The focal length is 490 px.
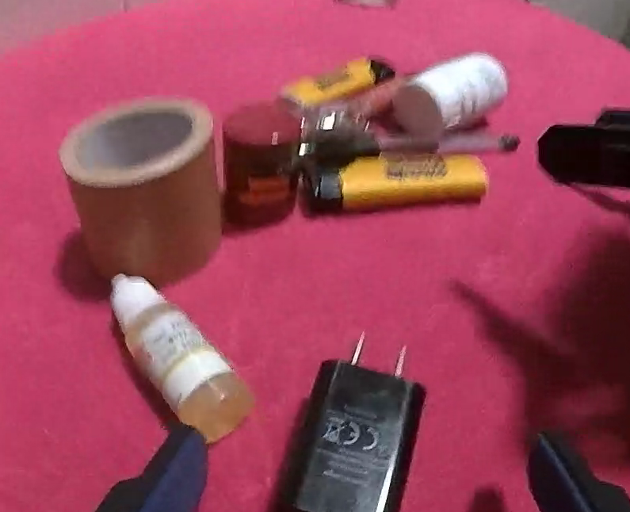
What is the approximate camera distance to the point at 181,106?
0.16 metres

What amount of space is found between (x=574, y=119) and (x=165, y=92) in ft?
0.87

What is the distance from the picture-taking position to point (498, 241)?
0.20m

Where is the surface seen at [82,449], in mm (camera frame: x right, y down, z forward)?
(-70, 54, 124)

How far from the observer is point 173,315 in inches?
5.42

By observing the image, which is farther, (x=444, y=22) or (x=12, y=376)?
(x=444, y=22)

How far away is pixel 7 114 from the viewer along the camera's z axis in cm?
25.7

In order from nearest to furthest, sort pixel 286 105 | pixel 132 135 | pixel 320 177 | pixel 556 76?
1. pixel 132 135
2. pixel 320 177
3. pixel 286 105
4. pixel 556 76

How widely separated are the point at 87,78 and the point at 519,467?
1.061ft

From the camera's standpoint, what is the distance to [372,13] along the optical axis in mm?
399

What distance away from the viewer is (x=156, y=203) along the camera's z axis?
14.3 centimetres

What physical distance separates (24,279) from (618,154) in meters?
0.21

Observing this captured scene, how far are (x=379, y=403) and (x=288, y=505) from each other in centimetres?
3.5

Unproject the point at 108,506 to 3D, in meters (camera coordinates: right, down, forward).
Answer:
(-0.039, 0.044, 0.076)

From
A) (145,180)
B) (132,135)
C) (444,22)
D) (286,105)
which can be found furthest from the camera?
(444,22)

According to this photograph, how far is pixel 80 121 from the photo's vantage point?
0.25m

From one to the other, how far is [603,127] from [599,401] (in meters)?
0.09

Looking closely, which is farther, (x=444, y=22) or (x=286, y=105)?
(x=444, y=22)

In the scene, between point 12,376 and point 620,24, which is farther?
point 620,24

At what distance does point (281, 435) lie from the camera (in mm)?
132

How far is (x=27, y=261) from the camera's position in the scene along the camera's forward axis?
173 millimetres

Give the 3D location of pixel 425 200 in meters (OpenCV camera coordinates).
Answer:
(0.048, -0.025, 0.211)

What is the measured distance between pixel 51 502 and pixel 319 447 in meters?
0.08
